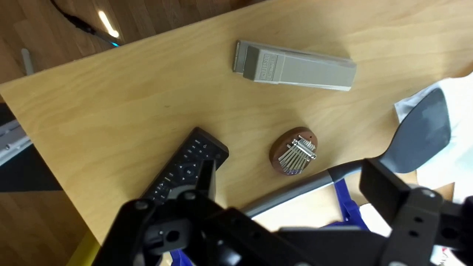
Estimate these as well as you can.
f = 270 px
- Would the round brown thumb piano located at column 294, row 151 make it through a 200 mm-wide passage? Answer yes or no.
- yes
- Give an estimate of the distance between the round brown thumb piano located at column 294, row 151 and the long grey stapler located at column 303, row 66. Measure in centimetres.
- They're about 11.6 cm apart.
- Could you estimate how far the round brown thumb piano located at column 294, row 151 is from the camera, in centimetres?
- Estimated at 35.0 cm.
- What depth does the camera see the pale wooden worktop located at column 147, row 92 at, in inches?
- I'd say 12.8 in.
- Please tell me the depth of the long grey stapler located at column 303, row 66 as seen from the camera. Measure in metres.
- Its depth is about 0.280 m.
